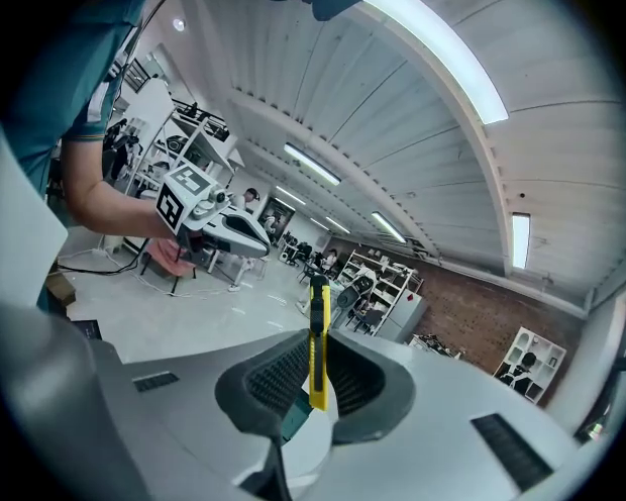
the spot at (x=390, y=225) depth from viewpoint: 418 cm
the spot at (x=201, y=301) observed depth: 220 cm
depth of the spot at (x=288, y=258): 721 cm
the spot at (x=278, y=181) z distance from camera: 672 cm
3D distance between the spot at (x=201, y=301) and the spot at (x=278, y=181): 611 cm
